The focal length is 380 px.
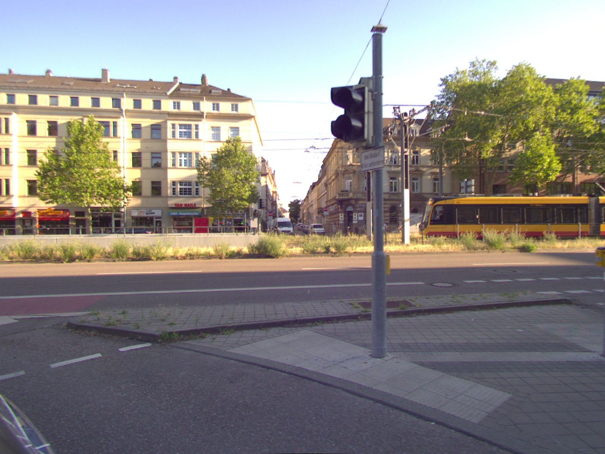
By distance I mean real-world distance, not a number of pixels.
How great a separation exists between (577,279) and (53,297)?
12.1 metres

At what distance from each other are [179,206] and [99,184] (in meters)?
9.27

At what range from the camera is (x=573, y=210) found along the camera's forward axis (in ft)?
102

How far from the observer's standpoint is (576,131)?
39893 mm

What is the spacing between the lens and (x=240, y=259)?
14.5 meters

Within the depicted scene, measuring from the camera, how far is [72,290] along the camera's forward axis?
848cm

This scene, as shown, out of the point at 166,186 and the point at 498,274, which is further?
the point at 166,186

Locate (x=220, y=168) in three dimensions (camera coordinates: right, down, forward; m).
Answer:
(-8.74, -6.02, 40.56)

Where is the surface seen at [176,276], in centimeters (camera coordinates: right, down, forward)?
(-348, 134, 1052)

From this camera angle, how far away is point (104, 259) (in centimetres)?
1390

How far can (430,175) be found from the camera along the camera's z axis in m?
52.5

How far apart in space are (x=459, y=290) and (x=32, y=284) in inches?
398

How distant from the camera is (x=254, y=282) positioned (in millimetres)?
9359

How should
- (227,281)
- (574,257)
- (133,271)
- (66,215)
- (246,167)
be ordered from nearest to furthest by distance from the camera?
(227,281) < (133,271) < (574,257) < (246,167) < (66,215)

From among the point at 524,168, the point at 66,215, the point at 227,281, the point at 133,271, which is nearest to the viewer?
the point at 227,281

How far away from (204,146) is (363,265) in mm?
38555

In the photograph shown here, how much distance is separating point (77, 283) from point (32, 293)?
131cm

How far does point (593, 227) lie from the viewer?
28.6m

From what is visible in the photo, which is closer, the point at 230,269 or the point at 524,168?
the point at 230,269

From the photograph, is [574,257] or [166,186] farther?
[166,186]

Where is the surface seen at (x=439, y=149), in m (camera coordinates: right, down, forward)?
(15.99, -8.78, 43.72)

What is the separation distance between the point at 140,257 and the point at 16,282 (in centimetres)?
456

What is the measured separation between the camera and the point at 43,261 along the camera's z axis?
13.6m
